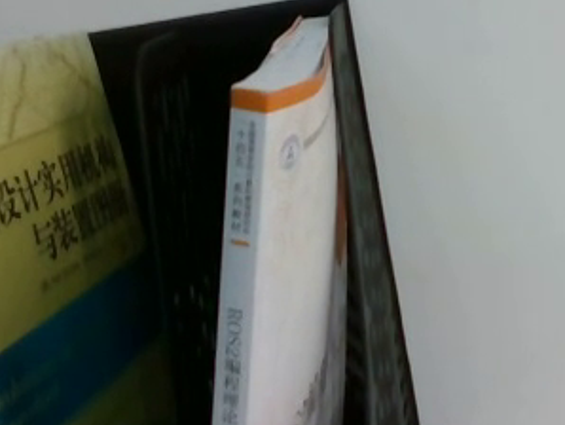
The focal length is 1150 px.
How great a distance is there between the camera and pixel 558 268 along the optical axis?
596 mm

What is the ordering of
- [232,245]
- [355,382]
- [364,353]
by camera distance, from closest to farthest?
[232,245], [364,353], [355,382]

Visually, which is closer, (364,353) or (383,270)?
(364,353)

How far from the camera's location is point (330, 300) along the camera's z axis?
1.606ft

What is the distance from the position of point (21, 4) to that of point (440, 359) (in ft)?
0.937

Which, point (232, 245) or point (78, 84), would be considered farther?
point (78, 84)

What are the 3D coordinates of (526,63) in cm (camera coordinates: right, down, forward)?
(12.0, -7.4, 56.4)

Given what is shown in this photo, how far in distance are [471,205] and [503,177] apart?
22mm

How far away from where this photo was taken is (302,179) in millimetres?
404

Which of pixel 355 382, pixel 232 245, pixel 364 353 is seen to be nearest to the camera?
pixel 232 245

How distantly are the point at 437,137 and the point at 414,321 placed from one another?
0.339 ft

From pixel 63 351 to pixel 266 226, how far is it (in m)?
0.180

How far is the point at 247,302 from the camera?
1.247ft

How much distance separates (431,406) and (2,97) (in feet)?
0.929

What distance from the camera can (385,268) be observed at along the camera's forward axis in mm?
580

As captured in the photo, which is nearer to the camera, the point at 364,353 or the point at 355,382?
the point at 364,353

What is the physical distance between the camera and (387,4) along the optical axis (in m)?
0.564

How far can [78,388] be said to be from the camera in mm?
523

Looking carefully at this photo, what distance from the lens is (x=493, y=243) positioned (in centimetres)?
59.7

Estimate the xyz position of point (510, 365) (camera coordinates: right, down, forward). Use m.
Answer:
(0.124, 0.083, 0.617)

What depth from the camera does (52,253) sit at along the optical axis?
52.3cm

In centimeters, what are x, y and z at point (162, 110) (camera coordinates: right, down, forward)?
(-5.4, -4.6, 52.6)

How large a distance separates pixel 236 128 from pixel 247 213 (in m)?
0.028
